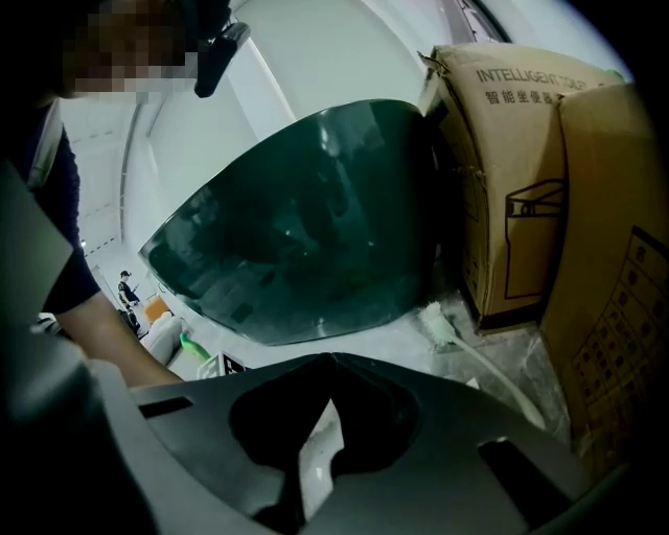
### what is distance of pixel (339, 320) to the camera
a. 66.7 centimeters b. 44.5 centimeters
b

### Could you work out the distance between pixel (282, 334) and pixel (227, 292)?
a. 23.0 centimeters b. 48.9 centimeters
a

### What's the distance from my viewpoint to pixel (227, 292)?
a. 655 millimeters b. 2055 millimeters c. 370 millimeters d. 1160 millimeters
c

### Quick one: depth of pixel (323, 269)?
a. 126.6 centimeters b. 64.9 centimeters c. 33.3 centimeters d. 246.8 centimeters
c

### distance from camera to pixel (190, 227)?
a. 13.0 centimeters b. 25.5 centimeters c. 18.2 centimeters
b

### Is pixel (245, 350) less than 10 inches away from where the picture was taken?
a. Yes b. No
b

